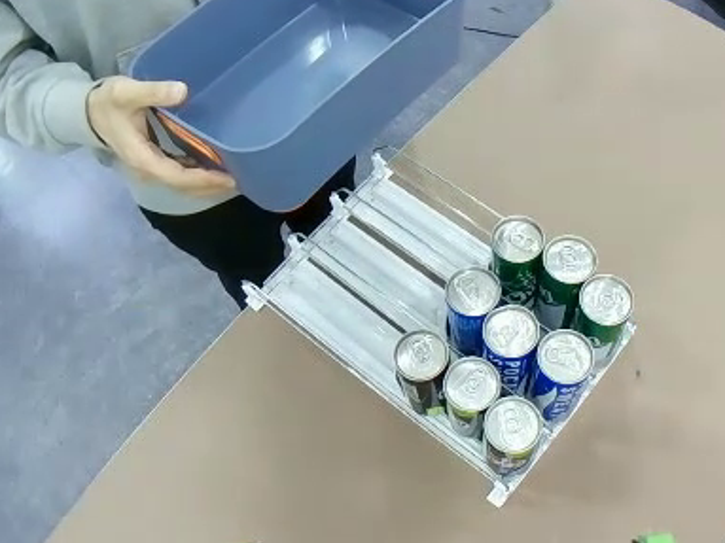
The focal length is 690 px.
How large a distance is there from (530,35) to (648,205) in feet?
1.087

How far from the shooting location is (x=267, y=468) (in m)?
0.716

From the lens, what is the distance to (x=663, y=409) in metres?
0.672

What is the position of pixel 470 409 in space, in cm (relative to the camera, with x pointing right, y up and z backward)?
(9.4, -12.1, -58.6)

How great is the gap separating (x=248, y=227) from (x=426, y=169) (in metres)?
0.270

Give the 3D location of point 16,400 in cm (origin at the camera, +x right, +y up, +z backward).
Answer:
(-103.2, -35.0, -181.3)

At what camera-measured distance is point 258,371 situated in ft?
2.522

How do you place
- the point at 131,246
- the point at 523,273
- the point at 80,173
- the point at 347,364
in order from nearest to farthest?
1. the point at 523,273
2. the point at 347,364
3. the point at 131,246
4. the point at 80,173

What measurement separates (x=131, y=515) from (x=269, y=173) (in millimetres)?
436

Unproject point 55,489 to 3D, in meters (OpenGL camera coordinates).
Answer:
(-0.851, -0.564, -1.665)

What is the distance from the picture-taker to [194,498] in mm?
713

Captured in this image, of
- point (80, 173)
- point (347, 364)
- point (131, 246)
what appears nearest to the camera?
point (347, 364)

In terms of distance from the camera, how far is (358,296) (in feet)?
2.584

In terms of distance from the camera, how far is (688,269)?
0.741 m

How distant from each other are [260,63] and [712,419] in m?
0.614

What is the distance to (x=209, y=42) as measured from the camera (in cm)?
63.4

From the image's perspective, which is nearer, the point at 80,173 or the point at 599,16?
the point at 599,16

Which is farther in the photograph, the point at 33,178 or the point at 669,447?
the point at 33,178

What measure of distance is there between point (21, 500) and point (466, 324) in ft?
5.205

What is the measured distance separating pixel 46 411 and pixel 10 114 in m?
1.398

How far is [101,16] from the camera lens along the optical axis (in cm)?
61.9

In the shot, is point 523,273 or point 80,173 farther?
point 80,173

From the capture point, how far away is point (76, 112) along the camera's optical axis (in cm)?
58.2
